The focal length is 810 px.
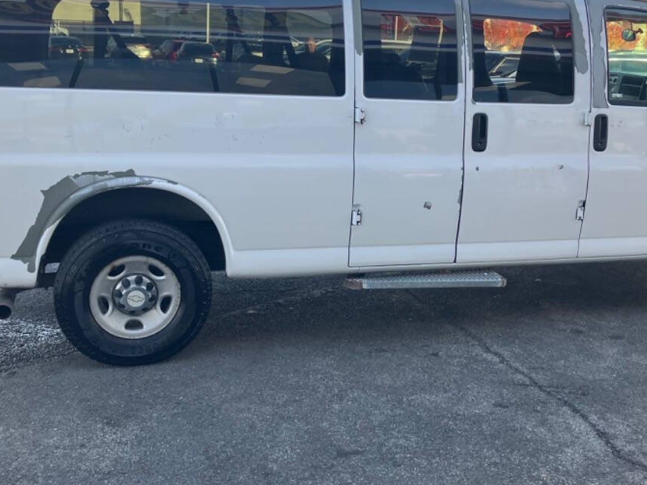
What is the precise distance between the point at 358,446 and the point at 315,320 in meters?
1.85

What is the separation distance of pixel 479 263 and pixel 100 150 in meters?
2.42

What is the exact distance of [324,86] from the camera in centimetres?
468

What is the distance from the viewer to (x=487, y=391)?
450cm

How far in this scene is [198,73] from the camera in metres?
4.50

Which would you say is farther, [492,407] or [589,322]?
[589,322]

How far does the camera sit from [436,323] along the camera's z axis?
565cm

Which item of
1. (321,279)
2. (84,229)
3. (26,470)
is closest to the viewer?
(26,470)

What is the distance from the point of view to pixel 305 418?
4182 millimetres

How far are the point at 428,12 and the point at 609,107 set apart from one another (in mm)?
1384

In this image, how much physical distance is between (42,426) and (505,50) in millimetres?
3404

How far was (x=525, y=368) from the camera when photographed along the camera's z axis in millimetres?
4837

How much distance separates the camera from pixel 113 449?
3.85 metres

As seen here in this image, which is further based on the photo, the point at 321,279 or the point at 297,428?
the point at 321,279

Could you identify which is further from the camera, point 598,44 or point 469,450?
point 598,44

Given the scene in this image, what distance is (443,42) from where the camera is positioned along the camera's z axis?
4867mm

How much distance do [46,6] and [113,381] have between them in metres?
2.06

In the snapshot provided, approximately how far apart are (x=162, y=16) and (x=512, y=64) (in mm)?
2169

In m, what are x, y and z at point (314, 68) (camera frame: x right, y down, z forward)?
(-0.05, -1.01, 4.66)

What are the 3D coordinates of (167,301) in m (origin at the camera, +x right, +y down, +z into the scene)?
(-0.91, 0.34, 4.80)

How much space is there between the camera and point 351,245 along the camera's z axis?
16.2ft

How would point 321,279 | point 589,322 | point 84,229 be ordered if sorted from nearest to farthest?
1. point 84,229
2. point 589,322
3. point 321,279

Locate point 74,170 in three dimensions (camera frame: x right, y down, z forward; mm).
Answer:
(-1338, -388, 4414)
